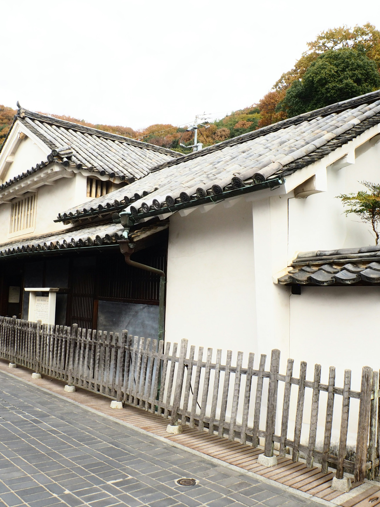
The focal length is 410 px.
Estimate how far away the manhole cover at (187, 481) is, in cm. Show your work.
Endpoints: (176, 481), (197, 481)
Real span ≈ 21.8 cm
Span in the image = 197 - 176 = 21 px
Depth = focal length * real span / span in the image = 410 * 21.8 / 21 = 425.6 cm
